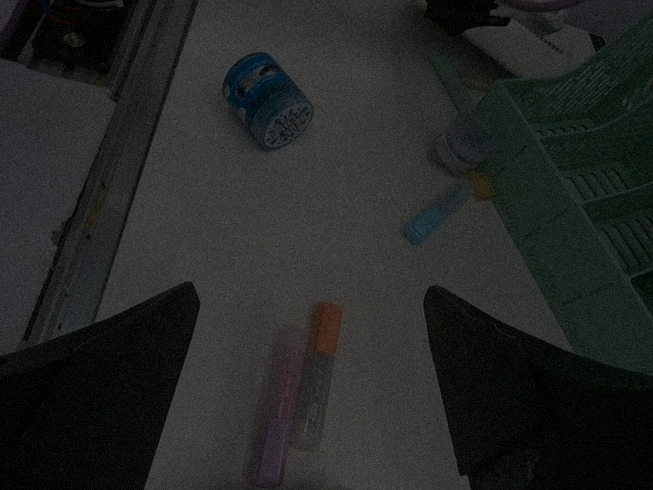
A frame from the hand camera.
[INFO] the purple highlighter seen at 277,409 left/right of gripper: left
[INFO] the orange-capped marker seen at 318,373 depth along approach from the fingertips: 4 centimeters
